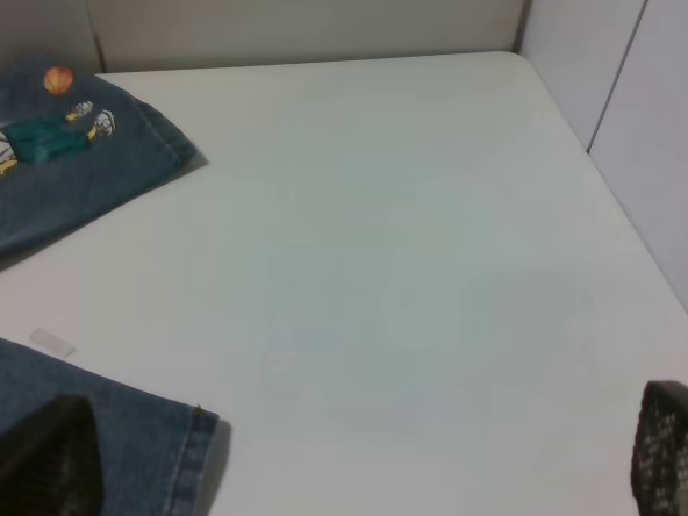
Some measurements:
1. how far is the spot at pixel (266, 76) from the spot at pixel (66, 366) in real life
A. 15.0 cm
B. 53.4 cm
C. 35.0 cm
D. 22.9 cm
C
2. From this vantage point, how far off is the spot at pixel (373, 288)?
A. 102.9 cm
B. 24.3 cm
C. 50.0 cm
C
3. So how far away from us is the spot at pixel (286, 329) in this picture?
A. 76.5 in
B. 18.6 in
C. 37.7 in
B
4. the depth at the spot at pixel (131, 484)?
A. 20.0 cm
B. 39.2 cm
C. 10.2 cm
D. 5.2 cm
B
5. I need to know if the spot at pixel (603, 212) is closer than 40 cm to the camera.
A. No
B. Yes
A
